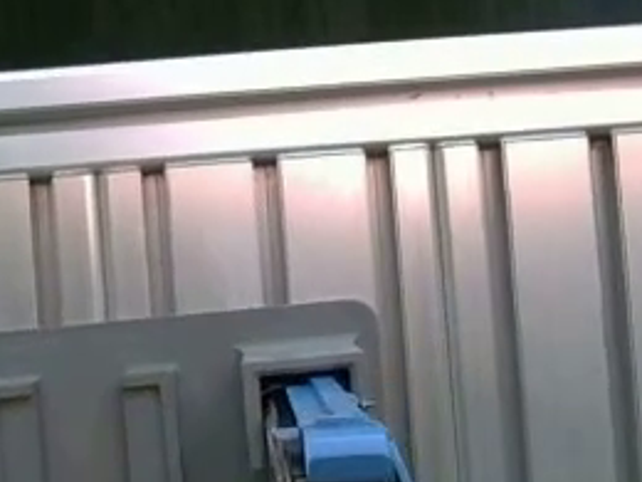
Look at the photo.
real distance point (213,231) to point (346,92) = 7cm.
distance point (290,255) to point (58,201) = 8cm.
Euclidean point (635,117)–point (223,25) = 87cm.
